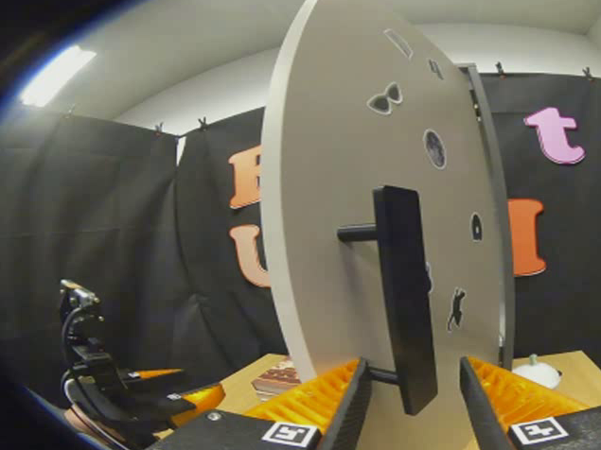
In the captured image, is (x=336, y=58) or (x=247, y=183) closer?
(x=336, y=58)

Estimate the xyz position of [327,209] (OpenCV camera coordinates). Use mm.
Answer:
(14, -9, 144)

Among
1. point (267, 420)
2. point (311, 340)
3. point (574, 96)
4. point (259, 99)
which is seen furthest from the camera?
point (259, 99)

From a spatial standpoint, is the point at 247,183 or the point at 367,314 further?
the point at 247,183

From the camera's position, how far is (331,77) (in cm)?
15.7

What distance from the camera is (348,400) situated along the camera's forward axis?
0.301ft

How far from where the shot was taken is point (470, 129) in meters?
0.328

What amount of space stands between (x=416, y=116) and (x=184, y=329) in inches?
45.16

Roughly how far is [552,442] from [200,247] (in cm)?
107.8

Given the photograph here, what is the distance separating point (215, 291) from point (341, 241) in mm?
971

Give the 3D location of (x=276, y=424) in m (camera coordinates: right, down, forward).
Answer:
(-0.016, 0.069, 0.069)

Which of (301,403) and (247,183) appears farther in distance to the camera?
(247,183)

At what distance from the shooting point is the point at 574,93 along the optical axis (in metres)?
0.511

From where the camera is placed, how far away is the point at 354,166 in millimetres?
161

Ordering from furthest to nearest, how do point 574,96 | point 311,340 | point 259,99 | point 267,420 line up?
point 259,99 > point 574,96 > point 311,340 > point 267,420

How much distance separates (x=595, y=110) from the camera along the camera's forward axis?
46.9cm

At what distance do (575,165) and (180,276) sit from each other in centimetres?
142.6

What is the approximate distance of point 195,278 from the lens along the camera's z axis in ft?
3.316

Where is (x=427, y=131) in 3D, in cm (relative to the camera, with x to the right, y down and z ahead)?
(10.7, -10.1, 23.2)

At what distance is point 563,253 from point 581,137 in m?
0.453

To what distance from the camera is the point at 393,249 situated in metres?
0.125

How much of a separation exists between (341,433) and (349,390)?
0.107ft

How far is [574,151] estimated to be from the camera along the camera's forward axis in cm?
53.5
